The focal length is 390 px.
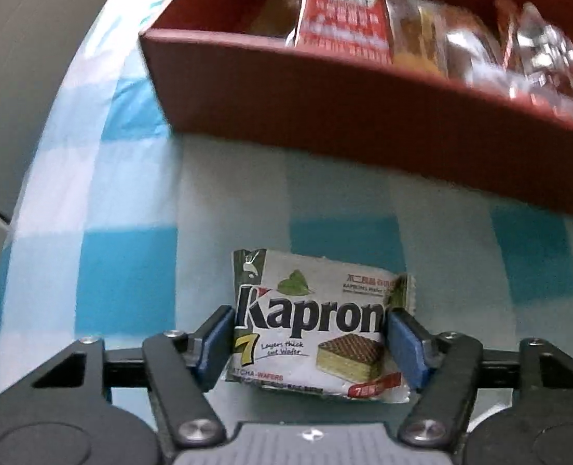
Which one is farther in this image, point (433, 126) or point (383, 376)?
point (433, 126)

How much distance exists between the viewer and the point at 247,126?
0.626ft

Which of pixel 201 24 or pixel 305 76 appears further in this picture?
pixel 201 24

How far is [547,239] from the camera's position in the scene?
0.605 feet

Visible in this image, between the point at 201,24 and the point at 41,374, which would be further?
the point at 201,24

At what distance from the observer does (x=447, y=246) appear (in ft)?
0.602

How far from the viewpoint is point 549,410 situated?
0.182ft

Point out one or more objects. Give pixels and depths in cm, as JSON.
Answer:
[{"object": "red box", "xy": [386, 120], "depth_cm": 16.4}, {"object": "wafer packet", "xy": [321, 323], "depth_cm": 12.9}, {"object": "blue-and-white checked cloth", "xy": [126, 280], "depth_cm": 17.7}]

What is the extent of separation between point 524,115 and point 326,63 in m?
0.087

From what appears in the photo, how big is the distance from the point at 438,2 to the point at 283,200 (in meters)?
0.213

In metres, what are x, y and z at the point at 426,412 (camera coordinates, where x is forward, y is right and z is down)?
(0.064, 0.026, 0.034)

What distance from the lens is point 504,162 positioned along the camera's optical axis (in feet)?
0.546

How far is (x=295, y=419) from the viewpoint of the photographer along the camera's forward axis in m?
0.153

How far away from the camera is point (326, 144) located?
0.190m

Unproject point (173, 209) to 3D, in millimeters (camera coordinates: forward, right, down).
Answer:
(191, -57, -11)

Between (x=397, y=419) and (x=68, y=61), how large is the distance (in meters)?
0.496

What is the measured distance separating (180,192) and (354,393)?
130mm

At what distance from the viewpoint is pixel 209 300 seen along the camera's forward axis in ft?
0.569
